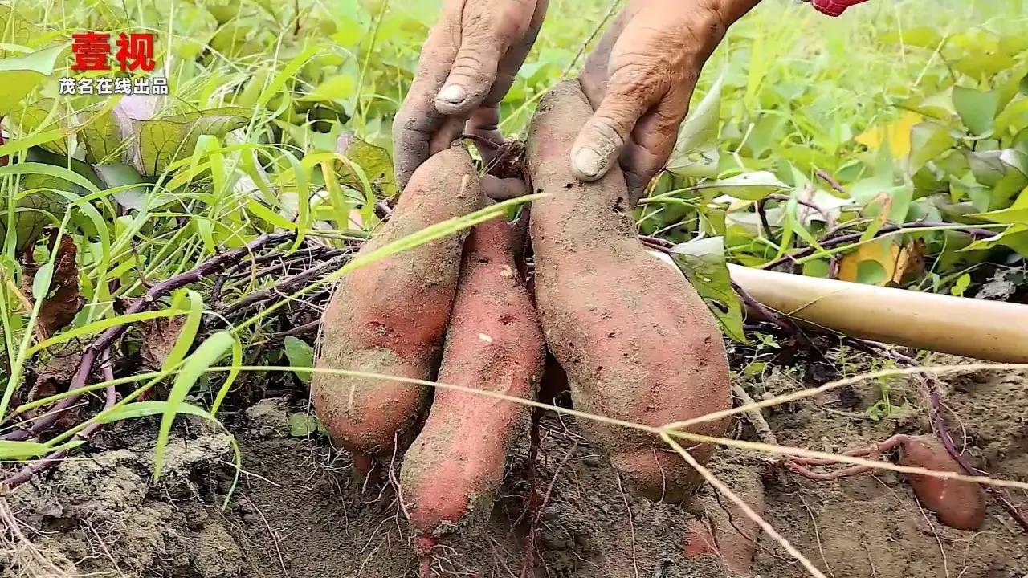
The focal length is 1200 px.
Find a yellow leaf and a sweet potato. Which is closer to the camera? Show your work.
Yellow leaf: at (892, 135), depth ≈ 131.2 cm
Sweet potato: at (618, 311), depth ≈ 68.7 cm
Depths: 68.7 < 131.2
Answer: sweet potato
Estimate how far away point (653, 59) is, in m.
0.739
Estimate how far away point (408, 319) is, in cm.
71.2
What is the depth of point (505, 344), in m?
0.716
